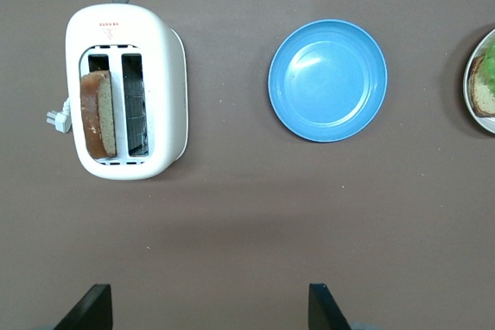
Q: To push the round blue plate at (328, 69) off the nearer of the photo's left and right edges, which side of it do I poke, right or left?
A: left
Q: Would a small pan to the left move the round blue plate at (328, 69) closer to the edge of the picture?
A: yes
